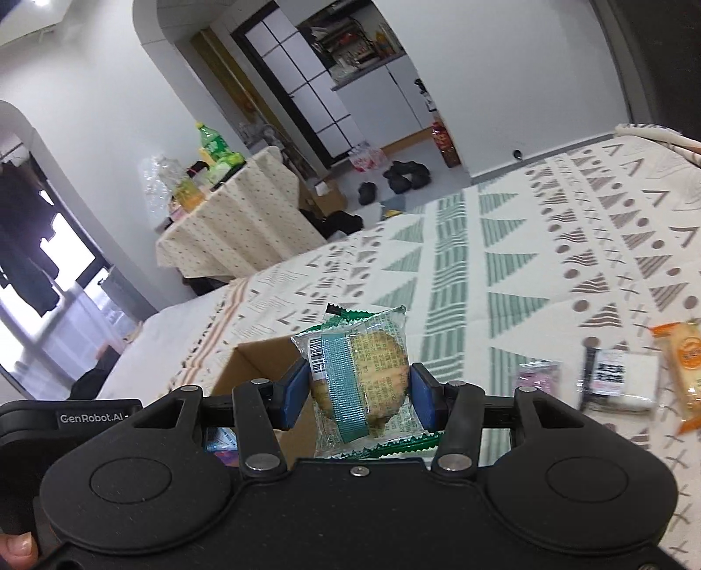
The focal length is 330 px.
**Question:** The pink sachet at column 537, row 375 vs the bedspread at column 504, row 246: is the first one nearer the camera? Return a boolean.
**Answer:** true

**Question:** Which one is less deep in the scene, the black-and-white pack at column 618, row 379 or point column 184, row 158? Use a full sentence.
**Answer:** The black-and-white pack at column 618, row 379 and point column 184, row 158 differ in depth, and the closer of them is the black-and-white pack at column 618, row 379.

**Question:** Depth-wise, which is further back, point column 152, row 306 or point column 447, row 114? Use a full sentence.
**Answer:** Comparing point column 447, row 114 and point column 152, row 306, the more distant object is point column 152, row 306.

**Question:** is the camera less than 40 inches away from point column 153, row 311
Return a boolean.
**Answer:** false

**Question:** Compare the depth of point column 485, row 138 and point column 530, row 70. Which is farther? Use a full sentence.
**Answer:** Of point column 485, row 138 and point column 530, row 70, the one sitting further away is point column 485, row 138.

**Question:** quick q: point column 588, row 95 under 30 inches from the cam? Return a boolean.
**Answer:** false

